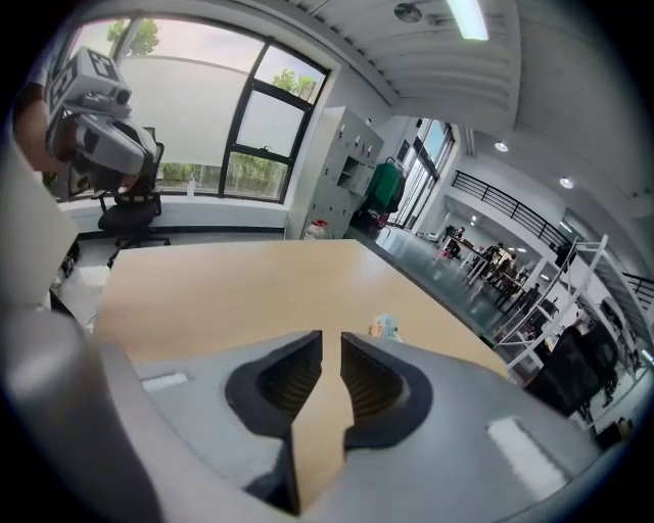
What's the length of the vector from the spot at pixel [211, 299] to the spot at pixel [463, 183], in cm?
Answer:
762.7 centimetres
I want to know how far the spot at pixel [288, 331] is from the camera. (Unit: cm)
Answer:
29.7 centimetres
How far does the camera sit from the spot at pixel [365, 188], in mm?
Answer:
1947 millimetres
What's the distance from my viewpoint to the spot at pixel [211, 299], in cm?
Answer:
27.8 centimetres
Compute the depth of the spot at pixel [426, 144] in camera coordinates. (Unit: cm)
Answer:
322.0 centimetres
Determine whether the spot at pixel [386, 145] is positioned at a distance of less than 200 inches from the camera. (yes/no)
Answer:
yes
